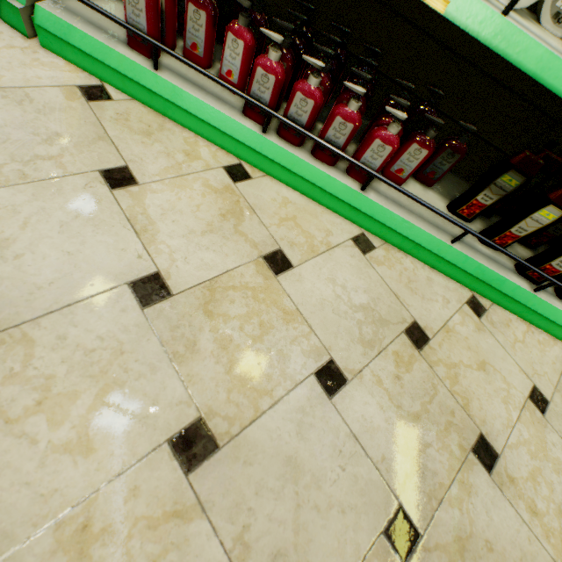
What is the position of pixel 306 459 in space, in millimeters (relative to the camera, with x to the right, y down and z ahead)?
(72, 495, 778)

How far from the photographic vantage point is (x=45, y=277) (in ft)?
2.49

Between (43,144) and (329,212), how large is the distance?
108 centimetres

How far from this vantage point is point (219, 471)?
2.29 ft

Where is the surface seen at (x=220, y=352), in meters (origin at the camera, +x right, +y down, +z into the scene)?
(-0.18, 0.21, 0.83)

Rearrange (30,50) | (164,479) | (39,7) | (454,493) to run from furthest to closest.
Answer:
(30,50), (39,7), (454,493), (164,479)

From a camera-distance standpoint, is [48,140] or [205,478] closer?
[205,478]

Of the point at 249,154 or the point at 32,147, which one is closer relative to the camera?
the point at 32,147

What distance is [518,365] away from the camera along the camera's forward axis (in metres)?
1.24

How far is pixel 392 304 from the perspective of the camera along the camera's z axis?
115cm

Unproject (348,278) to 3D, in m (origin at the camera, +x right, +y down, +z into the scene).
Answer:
(0.27, -0.01, 1.13)

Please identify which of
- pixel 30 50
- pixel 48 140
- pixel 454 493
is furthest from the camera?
pixel 30 50

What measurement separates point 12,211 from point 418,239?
143 centimetres

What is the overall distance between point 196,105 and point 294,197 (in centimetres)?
52

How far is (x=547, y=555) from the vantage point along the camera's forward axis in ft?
2.93

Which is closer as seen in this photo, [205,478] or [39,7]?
[205,478]

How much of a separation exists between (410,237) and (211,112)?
3.17ft

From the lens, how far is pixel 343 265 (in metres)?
1.15

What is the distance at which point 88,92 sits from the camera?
110cm

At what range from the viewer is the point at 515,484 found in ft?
3.18

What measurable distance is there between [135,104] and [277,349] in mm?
1143

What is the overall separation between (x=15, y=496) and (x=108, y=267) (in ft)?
1.78

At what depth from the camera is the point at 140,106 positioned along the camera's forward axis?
117 cm
